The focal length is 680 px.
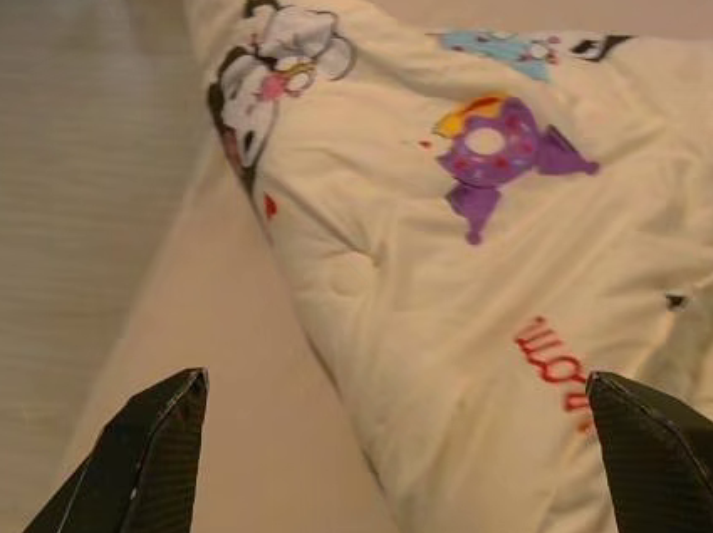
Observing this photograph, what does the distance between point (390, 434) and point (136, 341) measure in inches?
10.23

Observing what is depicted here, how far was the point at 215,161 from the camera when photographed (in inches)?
28.13

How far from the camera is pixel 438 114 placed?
21.83 inches

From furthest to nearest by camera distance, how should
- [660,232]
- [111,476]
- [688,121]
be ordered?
[688,121] → [660,232] → [111,476]

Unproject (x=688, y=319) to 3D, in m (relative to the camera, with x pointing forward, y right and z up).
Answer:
(0.430, 0.207, -0.033)

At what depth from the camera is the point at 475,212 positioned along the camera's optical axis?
51.0 cm

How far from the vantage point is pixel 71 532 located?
0.235ft

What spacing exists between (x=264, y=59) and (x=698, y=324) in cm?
40.7

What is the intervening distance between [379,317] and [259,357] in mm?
143

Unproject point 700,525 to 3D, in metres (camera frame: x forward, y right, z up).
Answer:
(0.079, 0.040, -0.030)

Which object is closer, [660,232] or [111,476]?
[111,476]

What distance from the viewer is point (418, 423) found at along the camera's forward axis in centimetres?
41.7

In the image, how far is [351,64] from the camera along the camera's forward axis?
1.904 ft

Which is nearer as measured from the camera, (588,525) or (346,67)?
(588,525)

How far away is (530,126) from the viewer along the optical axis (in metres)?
0.540

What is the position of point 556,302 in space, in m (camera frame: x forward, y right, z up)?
(0.424, 0.123, -0.023)

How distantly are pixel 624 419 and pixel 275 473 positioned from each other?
42.8 centimetres

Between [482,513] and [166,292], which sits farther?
[166,292]

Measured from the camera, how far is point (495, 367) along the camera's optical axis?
407 millimetres

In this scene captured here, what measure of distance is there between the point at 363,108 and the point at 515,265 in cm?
18.6

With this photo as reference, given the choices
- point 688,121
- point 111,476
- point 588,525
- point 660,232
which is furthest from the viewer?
point 688,121

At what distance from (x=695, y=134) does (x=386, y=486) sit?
0.413 metres

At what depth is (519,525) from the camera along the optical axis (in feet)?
1.150
